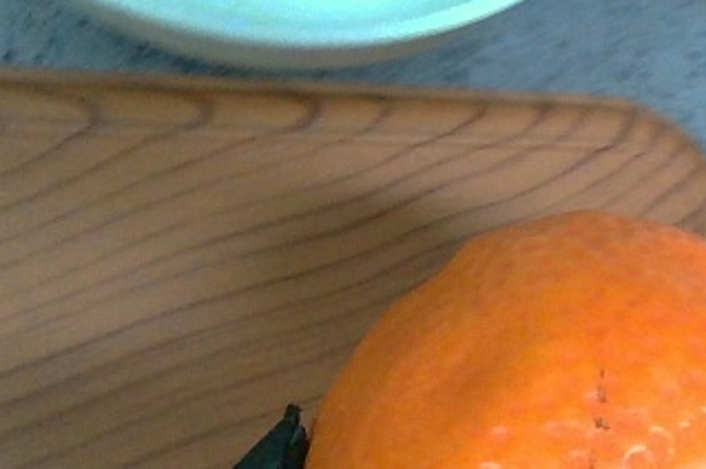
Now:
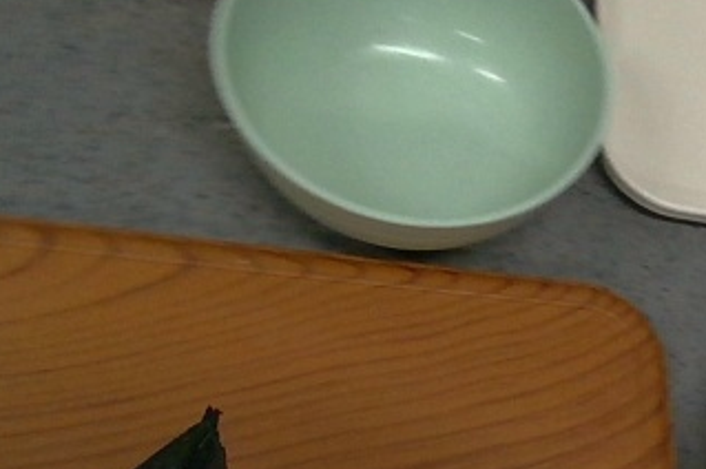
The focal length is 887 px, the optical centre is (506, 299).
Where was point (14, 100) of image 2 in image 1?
out of view
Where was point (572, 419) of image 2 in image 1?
hidden
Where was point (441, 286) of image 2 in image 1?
[359, 127]
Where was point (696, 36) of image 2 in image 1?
out of view
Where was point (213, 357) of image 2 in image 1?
out of view
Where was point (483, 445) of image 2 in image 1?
hidden
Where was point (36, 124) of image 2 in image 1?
out of view
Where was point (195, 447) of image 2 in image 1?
on the gripper
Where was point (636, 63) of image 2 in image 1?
out of view
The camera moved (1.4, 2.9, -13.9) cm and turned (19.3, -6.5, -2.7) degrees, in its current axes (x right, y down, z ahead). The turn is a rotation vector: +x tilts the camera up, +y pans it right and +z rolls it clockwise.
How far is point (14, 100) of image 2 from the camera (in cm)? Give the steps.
Same point in image 1: out of view, so can't triangulate
Depth by eye ≈ 31.9 cm
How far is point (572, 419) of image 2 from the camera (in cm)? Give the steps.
Same point in image 1: hidden, so can't triangulate
Depth by eye ≈ 30.3 cm
